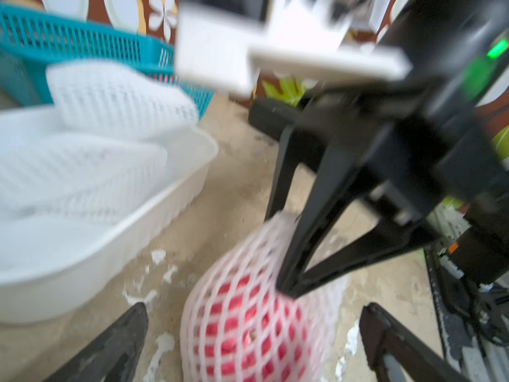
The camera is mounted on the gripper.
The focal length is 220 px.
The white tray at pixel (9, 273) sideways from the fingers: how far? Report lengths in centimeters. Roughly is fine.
Left 12 cm

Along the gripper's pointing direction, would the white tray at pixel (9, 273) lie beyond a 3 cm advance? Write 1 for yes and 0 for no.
0

